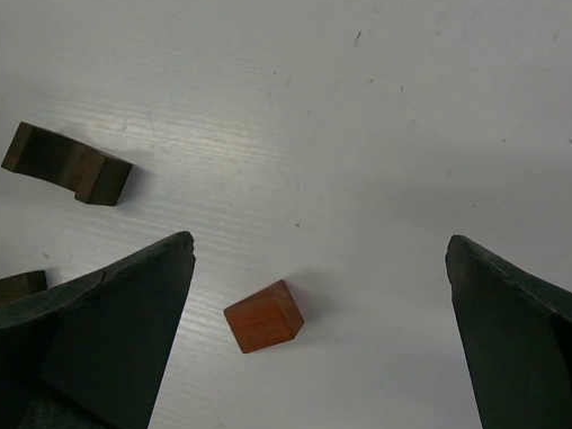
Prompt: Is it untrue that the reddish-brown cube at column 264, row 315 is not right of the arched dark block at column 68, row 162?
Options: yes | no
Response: yes

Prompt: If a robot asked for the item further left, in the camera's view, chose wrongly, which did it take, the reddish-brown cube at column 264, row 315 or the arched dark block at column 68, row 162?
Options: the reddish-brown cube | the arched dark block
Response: the reddish-brown cube

